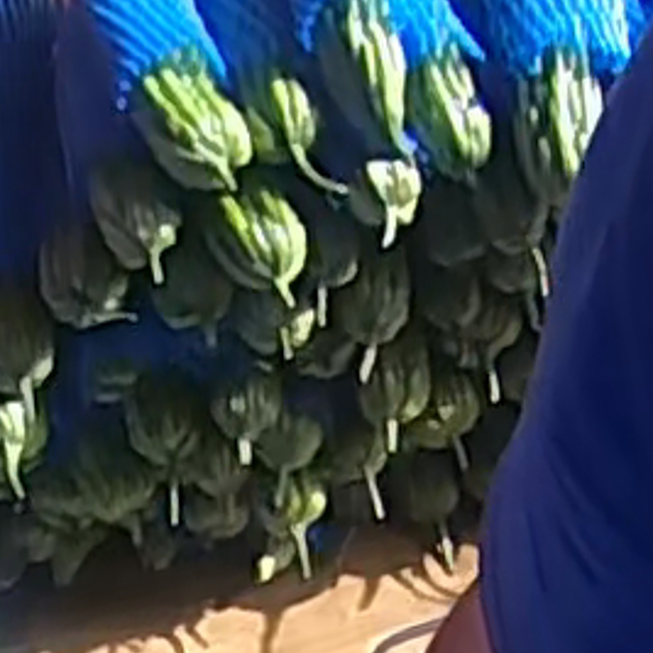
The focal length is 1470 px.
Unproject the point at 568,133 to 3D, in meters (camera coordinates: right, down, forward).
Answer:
(0.126, -0.100, 0.766)

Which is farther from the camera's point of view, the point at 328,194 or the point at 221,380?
the point at 221,380

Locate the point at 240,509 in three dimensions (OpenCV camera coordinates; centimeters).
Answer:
(-5.5, 11.7, 93.5)

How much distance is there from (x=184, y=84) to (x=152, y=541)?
32.1cm

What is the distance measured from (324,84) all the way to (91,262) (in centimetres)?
15.6

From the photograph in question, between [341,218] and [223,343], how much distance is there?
4.04 inches

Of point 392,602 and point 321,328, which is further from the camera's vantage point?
point 392,602

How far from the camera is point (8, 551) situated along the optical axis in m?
0.949

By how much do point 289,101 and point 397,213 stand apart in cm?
8.0

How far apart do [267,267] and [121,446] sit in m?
0.175

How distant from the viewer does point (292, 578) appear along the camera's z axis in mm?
949

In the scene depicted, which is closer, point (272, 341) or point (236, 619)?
point (272, 341)

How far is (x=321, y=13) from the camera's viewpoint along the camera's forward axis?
75.2 centimetres

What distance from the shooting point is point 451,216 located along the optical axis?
0.811m

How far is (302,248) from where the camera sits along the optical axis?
775 mm

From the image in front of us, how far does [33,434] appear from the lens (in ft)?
2.672

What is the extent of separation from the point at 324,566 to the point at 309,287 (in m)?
0.227

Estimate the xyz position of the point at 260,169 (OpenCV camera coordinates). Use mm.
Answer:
(-34, -80, 762)

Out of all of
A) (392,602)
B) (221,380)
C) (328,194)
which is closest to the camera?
(328,194)

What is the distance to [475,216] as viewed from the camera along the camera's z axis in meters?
0.815

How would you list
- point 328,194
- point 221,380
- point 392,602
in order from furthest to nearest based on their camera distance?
point 392,602 > point 221,380 > point 328,194

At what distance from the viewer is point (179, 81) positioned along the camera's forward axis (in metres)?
0.763

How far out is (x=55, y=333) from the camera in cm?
79.9
